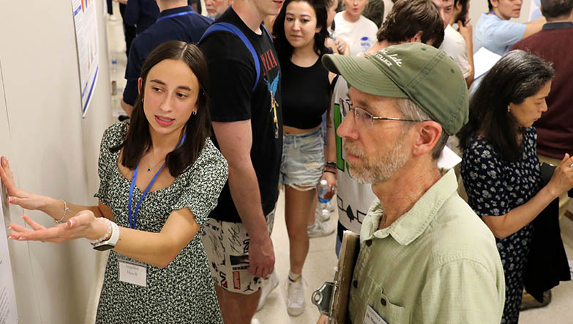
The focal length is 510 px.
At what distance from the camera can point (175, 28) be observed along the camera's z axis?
3416 mm

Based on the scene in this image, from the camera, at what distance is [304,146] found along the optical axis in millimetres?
2980

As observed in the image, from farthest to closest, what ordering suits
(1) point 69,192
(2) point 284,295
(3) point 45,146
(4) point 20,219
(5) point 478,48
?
(5) point 478,48, (2) point 284,295, (1) point 69,192, (3) point 45,146, (4) point 20,219

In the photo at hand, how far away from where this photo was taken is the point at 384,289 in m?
1.26

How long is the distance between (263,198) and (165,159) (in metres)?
0.71

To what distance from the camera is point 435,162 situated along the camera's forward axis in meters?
1.29

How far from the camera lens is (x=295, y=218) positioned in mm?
3139

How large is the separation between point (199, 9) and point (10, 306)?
6550 mm

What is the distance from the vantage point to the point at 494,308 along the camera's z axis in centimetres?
107

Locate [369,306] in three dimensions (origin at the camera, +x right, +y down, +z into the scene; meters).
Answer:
(0.21, 0.36, 1.31)

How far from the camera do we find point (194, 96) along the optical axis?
5.57ft

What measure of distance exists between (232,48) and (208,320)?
103cm

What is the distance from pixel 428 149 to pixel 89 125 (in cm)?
243

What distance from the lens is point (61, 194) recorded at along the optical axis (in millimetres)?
2130

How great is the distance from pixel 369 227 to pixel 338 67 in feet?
1.45

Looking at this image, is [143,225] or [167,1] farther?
[167,1]

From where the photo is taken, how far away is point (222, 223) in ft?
7.64

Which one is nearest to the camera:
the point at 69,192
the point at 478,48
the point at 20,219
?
the point at 20,219

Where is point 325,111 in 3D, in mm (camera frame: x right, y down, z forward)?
(234, -303, 3077)

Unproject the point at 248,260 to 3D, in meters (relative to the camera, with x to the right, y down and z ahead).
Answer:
(-0.17, 0.45, 2.37)

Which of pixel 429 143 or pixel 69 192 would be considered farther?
pixel 69 192

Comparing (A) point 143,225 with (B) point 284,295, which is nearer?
(A) point 143,225

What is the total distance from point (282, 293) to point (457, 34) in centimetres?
217
